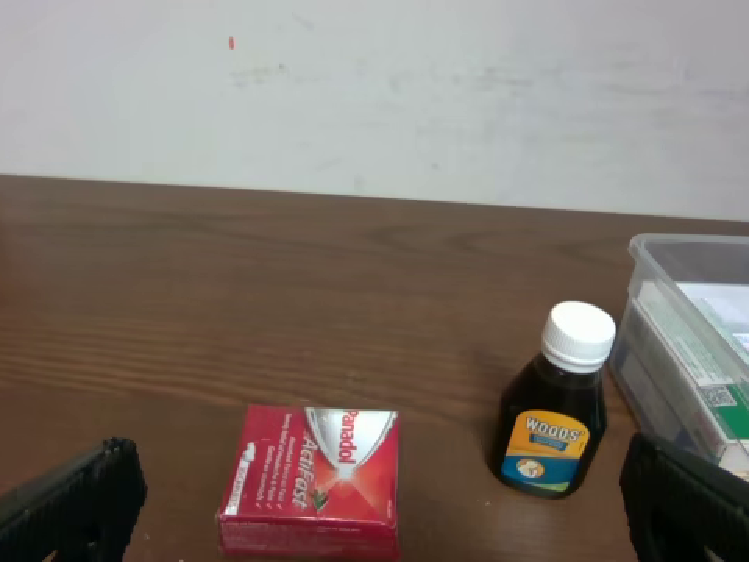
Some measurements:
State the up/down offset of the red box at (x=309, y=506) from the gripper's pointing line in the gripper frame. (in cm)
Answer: down 12.7 cm
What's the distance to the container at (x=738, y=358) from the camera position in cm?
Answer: 24.8 cm
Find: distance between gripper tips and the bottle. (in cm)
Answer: 17.7 cm
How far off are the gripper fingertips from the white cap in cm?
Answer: 16.5 cm
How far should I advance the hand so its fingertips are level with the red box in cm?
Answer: 9.6 cm
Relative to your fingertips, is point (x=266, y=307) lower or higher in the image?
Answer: higher
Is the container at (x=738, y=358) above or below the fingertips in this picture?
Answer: above
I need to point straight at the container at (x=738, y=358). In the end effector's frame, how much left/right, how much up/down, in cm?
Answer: right 18.3 cm / down 7.1 cm
